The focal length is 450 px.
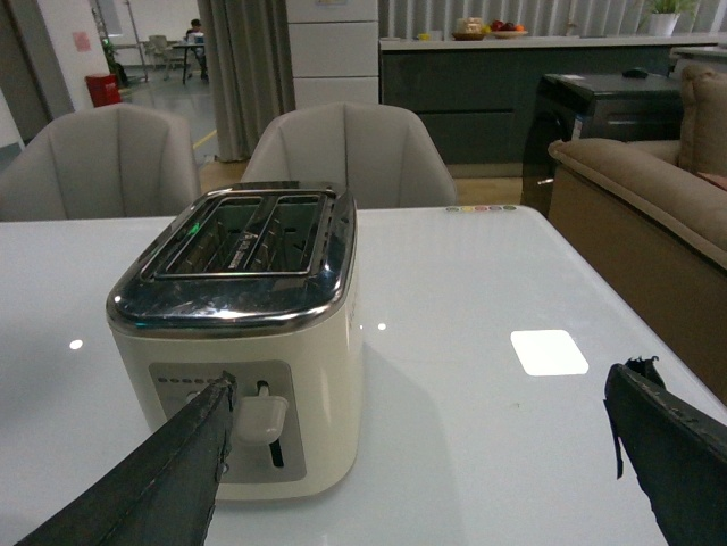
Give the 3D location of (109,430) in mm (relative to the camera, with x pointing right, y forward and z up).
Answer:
(-243, 426, -145)

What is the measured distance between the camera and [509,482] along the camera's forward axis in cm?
37.0

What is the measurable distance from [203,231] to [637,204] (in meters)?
1.224

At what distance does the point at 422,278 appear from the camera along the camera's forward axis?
65.6 centimetres

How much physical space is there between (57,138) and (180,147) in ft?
0.961

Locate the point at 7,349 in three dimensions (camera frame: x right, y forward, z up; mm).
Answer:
(-425, 532, -85)

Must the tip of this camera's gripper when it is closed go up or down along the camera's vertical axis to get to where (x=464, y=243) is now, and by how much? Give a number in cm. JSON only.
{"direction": "up", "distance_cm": 7.9}

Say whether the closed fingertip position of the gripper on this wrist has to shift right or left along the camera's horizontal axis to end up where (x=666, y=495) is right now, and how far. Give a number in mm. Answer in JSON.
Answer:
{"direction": "right", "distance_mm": 48}

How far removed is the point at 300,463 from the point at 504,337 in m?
0.315

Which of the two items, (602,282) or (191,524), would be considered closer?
(191,524)

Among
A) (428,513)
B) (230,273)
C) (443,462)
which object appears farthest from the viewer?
(443,462)

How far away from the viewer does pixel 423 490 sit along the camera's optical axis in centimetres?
36.6

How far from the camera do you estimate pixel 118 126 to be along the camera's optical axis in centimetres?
102.8

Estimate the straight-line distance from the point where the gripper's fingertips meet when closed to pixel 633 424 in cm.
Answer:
4.8

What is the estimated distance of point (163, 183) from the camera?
3.288ft

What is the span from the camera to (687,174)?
46.09 inches

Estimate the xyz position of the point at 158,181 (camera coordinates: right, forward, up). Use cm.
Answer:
(-46.7, 101.8, 21.9)

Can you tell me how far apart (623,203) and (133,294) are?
136.0 cm

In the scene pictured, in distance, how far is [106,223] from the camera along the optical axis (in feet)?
2.761

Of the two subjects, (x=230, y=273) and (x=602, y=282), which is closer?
(x=230, y=273)

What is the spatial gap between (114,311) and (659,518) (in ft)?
0.888

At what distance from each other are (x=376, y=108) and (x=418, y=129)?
110 mm

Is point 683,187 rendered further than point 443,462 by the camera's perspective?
Yes

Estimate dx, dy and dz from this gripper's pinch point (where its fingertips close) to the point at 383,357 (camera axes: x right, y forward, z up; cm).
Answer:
(1.3, 40.7, -6.6)

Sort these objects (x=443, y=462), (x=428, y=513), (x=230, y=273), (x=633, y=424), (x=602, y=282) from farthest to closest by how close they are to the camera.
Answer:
(x=602, y=282)
(x=443, y=462)
(x=428, y=513)
(x=230, y=273)
(x=633, y=424)

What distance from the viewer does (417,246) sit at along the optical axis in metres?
0.742

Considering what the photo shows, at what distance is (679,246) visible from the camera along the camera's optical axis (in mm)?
1064
